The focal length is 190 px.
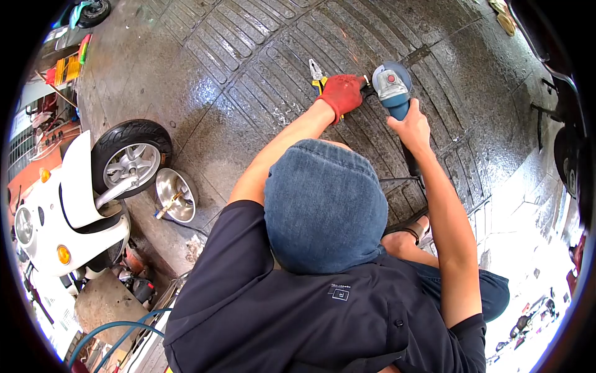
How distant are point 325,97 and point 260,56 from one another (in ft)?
0.94

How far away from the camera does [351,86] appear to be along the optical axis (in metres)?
0.37

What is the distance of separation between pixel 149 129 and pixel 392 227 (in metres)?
0.91

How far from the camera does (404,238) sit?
1.720 feet

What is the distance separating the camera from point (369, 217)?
15.1 centimetres

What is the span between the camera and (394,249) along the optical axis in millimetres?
536

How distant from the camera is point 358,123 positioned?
19.98 inches

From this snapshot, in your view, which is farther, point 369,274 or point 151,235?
point 151,235

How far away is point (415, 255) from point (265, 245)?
45.5cm

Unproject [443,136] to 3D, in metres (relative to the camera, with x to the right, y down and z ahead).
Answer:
(0.442, -0.154, 0.453)

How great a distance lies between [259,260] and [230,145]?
1.642ft

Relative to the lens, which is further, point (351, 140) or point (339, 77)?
point (351, 140)

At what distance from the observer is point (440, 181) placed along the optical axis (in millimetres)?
285

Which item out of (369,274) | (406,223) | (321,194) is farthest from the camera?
(406,223)

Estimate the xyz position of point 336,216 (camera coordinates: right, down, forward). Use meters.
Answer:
(0.027, 0.023, 0.143)

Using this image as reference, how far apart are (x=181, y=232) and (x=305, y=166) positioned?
40.58 inches

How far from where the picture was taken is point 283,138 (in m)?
0.33

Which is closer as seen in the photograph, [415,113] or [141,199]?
[415,113]

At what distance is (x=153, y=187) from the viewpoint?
79.3 centimetres

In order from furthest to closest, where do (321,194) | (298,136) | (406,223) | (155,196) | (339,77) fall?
(155,196)
(406,223)
(339,77)
(298,136)
(321,194)

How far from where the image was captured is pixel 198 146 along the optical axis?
64.1 centimetres

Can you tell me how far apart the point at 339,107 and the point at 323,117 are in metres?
0.05

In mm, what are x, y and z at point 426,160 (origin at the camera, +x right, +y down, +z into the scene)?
(245, -50, 310)
